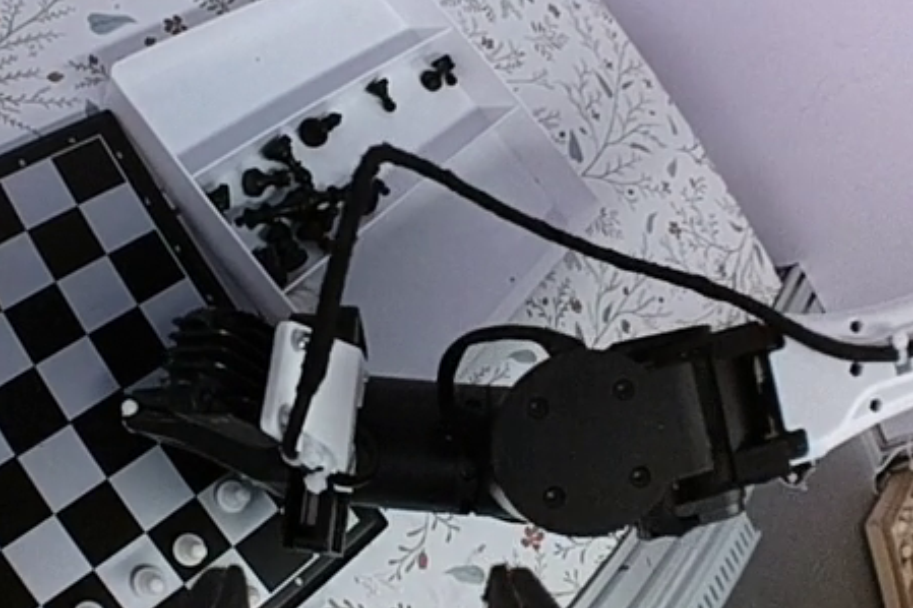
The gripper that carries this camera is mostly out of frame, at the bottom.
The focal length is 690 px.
fingertip plane to the white plastic chessman @ x=190, y=550 = 148 millimeters.
the white plastic chessman @ x=190, y=550 left or right of hand = Left.
left or right from the jaws to the white two-compartment tray @ x=442, y=271 = Right.
forward gap from the gripper tips along the gripper's axis to the white pawn @ x=234, y=499 = 178 millimeters.
sideways move to the white pawn @ x=234, y=499 = Left by 67 millimeters.
